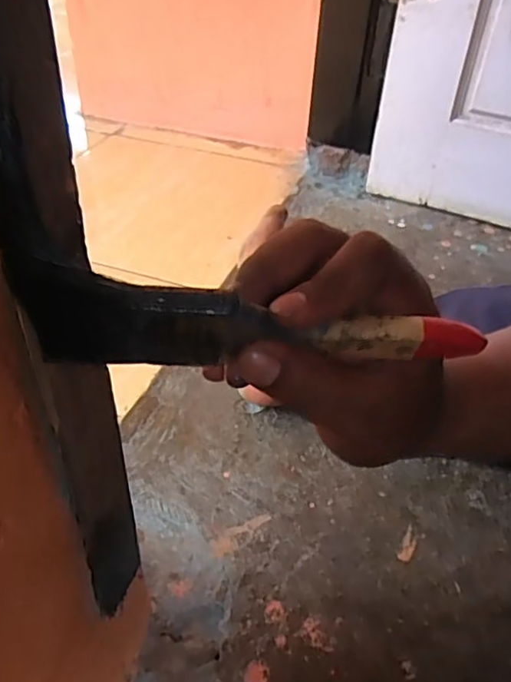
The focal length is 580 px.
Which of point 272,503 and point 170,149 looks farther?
point 170,149

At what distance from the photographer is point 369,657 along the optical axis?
386 mm

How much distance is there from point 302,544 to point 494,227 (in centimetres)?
57.3

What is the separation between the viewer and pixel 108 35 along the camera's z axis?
39.33 inches

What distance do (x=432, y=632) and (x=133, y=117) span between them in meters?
1.00

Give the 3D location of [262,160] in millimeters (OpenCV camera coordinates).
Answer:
(13, -314, 1007)

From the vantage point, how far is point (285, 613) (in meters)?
0.41

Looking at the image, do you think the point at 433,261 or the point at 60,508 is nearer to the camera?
the point at 60,508

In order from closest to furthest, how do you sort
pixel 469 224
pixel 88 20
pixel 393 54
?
1. pixel 393 54
2. pixel 469 224
3. pixel 88 20

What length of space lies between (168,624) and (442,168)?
2.227ft

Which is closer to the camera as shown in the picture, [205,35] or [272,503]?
[272,503]

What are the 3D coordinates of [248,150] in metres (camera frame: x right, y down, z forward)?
(-0.013, -0.340, 1.036)

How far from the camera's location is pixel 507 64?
70.2 centimetres

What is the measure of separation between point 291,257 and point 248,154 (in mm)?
851

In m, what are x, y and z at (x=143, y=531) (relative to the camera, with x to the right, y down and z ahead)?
(-0.088, 0.149, 0.449)

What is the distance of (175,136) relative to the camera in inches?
42.63

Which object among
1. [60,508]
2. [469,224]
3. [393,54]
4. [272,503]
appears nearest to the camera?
[60,508]

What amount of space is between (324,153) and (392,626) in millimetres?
698

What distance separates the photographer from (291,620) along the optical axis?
0.40 m

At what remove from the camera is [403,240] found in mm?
804

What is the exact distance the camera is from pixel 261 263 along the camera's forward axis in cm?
22.4

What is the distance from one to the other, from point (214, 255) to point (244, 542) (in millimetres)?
435

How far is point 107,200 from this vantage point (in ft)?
2.89
